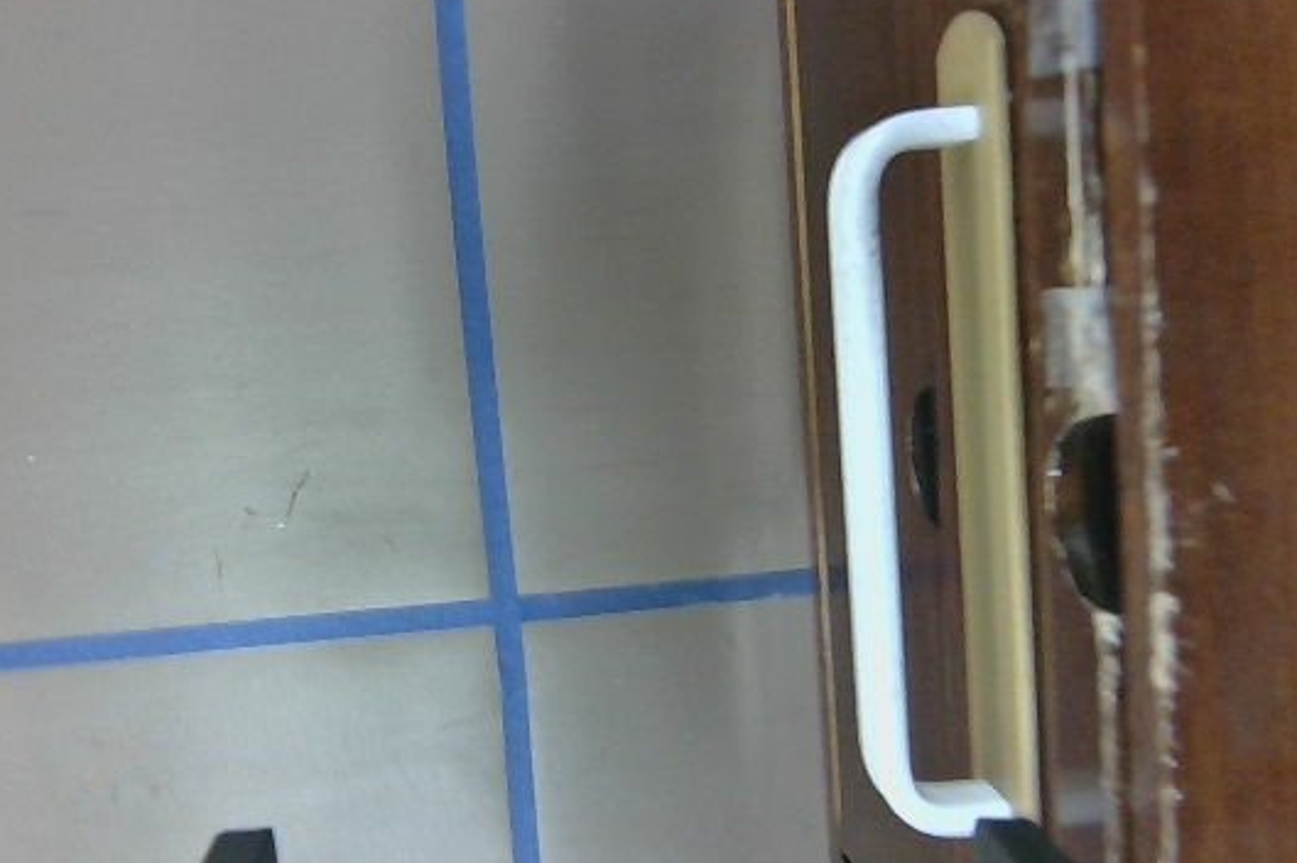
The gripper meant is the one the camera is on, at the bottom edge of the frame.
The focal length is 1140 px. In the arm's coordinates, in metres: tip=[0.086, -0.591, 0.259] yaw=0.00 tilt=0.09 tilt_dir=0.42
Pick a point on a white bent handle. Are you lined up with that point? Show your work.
White bent handle: pixel (945, 810)
Going straight down, the gripper lands at: (512, 541)
Gap right in the image ≈ 0.091 m
Gap up in the image ≈ -0.039 m
Image right, in the arm's axes = (cos(yaw), sin(yaw)) = (cos(0.00), sin(0.00)) = (1.000, 0.000)
Image up, in the arm's axes = (-sin(yaw), cos(yaw)) = (0.000, 1.000)
Move = gap right · image right + gap up · image up = 0.091 · (1.000, 0.000) + (-0.039) · (0.000, 1.000) = (0.091, -0.039) m
Goal = tip + move = (0.086, -0.591) + (0.091, -0.039) = (0.177, -0.630) m
Length of the move = √(0.091² + (-0.039)²) = 0.099 m
Lined up (within 0.02 m)? 0.099 ≥ 0.02, so no
